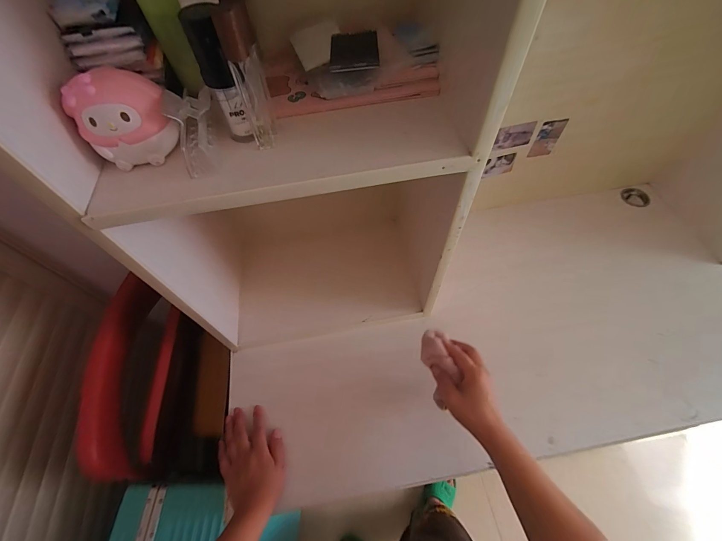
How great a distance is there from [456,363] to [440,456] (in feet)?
0.625

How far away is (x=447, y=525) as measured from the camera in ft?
2.159

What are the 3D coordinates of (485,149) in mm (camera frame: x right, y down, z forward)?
(123, -120, 315)

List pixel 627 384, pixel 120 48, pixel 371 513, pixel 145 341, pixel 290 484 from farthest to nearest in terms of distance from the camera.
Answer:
pixel 371 513 → pixel 145 341 → pixel 627 384 → pixel 290 484 → pixel 120 48

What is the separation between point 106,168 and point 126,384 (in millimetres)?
464

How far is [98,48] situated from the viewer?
1.020 ft

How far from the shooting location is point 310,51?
36.8cm

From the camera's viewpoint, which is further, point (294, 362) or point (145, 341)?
point (145, 341)

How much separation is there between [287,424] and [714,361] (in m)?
0.803

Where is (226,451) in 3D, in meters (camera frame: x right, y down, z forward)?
(-0.229, 0.310, 0.542)

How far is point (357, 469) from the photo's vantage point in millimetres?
555

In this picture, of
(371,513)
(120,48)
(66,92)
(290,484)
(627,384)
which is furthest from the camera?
(371,513)

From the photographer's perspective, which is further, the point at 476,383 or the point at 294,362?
the point at 294,362

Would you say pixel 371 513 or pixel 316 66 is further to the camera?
pixel 371 513

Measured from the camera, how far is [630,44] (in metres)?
0.536

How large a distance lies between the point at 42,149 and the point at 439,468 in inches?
25.66

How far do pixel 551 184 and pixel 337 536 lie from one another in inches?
54.00

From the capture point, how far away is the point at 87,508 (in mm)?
703

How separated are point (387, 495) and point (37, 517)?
99.3 cm

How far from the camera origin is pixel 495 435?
0.415 meters

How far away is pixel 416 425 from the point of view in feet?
1.878

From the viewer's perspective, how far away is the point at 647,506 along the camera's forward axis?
1071mm

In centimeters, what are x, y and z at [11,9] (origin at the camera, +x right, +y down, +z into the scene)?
(-29.5, -22.0, 26.8)
